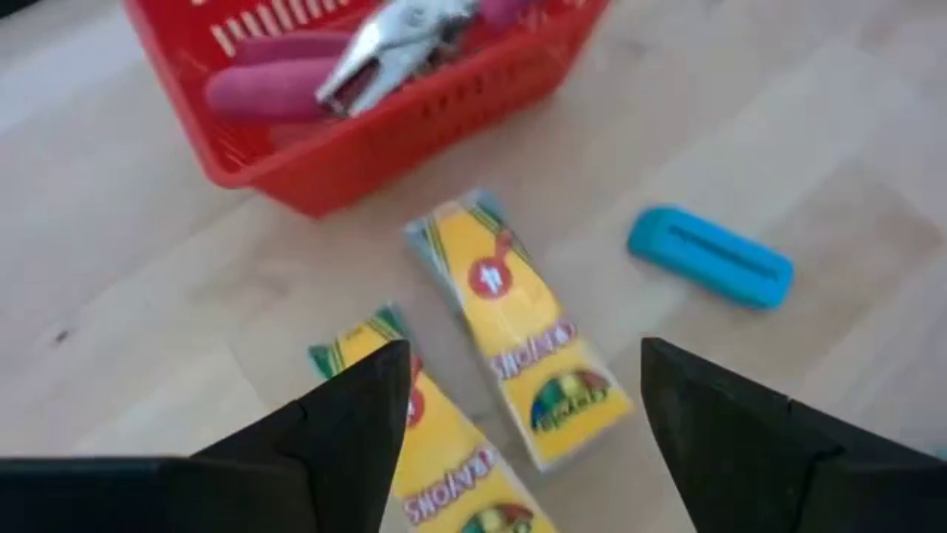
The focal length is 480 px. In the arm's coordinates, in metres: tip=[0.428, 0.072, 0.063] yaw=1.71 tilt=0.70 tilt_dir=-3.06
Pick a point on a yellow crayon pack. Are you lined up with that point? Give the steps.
Yellow crayon pack: at (564, 394)
Spot straight below the gripper: (502, 382)
Error right in the image ≈ 0.020 m
Error up in the image ≈ -0.004 m
Image right, in the arm's axes = (cos(yaw), sin(yaw)) = (cos(1.71), sin(1.71)) = (-0.139, 0.990)
Image up, in the arm's axes = (-sin(yaw), cos(yaw)) = (-0.990, -0.139)
Move = error right × image right + error up × image up = 0.020 × (-0.139, 0.990) + (-0.004) × (-0.990, -0.139) = (0.001, 0.020) m
Target = tip + move = (0.428, 0.072) + (0.001, 0.020) = (0.429, 0.092) m
Distance to move = √(0.001² + 0.020²) = 0.02002 m
Lined up (within 0.02 m)? 0.02002 ≥ 0.02, so no
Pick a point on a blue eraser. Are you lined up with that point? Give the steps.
Blue eraser: at (728, 264)
Spot straight below the gripper: (502, 382)
Error right in the image ≈ 0.084 m
Error up in the image ≈ 0.043 m
Image right, in the arm's axes = (cos(yaw), sin(yaw)) = (cos(1.71), sin(1.71)) = (-0.139, 0.990)
Image up, in the arm's axes = (-sin(yaw), cos(yaw)) = (-0.990, -0.139)
Move = error right × image right + error up × image up = 0.084 × (-0.139, 0.990) + 0.043 × (-0.990, -0.139) = (-0.054, 0.077) m
Target = tip + move = (0.428, 0.072) + (-0.054, 0.077) = (0.374, 0.149) m
Distance to move = √((-0.054)² + 0.077²) = 0.094 m
Lined up (within 0.02 m)? 0.094 ≥ 0.02, so no
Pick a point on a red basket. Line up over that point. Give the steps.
Red basket: at (317, 171)
Spot straight below the gripper: (502, 382)
Error right in the image ≈ -0.062 m
Error up in the image ≈ 0.066 m
Image right, in the arm's axes = (cos(yaw), sin(yaw)) = (cos(1.71), sin(1.71)) = (-0.139, 0.990)
Image up, in the arm's axes = (-sin(yaw), cos(yaw)) = (-0.990, -0.139)
Move = error right × image right + error up × image up = -0.062 × (-0.139, 0.990) + 0.066 × (-0.990, -0.139) = (-0.057, -0.071) m
Target = tip + move = (0.428, 0.072) + (-0.057, -0.071) = (0.371, 0.001) m
Distance to move = √((-0.057)² + (-0.071)²) = 0.091 m
Lined up to begin with (within 0.02 m)? 0.091 ≥ 0.02, so no
